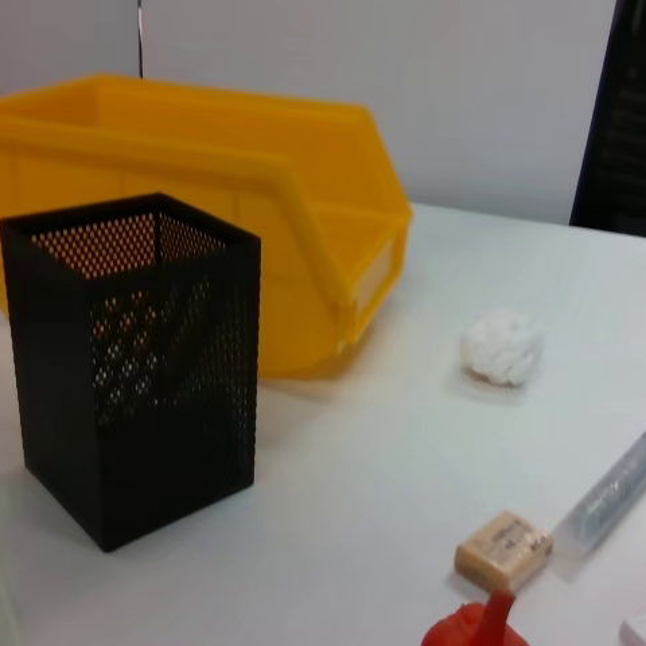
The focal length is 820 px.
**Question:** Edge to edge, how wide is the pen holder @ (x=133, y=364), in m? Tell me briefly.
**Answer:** The pen holder @ (x=133, y=364) is roughly 0.096 m across.

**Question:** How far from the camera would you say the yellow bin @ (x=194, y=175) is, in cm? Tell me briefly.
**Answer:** Seen from the camera, the yellow bin @ (x=194, y=175) lies at a depth of 37.9 cm.

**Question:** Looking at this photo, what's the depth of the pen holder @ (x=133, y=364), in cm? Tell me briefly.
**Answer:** The z-distance from the camera to the pen holder @ (x=133, y=364) is 28.1 cm.

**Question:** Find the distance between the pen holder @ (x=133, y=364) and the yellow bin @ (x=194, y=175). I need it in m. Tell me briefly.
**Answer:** The real-world distance between the pen holder @ (x=133, y=364) and the yellow bin @ (x=194, y=175) is approximately 0.129 m.

